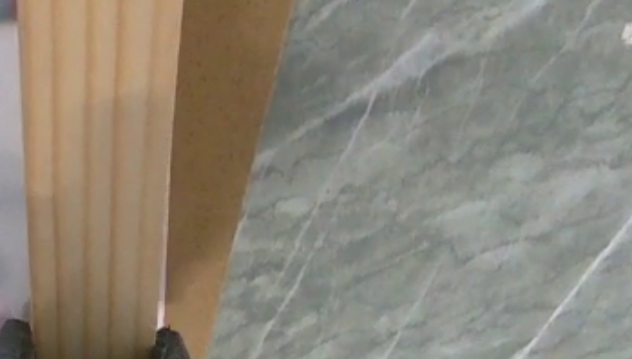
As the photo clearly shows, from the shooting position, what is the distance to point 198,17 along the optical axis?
0.422ft

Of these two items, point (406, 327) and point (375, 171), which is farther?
point (406, 327)

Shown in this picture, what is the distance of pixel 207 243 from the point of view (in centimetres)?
15.6

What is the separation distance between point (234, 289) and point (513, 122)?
0.066 metres

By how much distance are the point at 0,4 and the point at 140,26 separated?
3.6 centimetres

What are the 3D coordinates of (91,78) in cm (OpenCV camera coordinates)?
(-2.8, -1.3, 9.4)

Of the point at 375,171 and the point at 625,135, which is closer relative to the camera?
the point at 375,171

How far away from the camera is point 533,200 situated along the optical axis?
186 millimetres

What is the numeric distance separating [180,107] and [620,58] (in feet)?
0.296

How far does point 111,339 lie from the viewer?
0.116m

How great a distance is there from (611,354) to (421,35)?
12.4cm

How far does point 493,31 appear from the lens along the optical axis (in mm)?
158

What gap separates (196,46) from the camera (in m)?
0.132

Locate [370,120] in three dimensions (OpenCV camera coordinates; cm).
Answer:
(0.9, -1.1, 15.8)

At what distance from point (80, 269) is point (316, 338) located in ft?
0.289

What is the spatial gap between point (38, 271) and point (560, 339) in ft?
0.506

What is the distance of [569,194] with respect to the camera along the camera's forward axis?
0.622ft

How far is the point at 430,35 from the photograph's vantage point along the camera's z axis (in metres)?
0.153

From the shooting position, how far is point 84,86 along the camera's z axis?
0.309 ft

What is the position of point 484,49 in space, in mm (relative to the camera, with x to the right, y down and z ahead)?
(30, -24, 159)
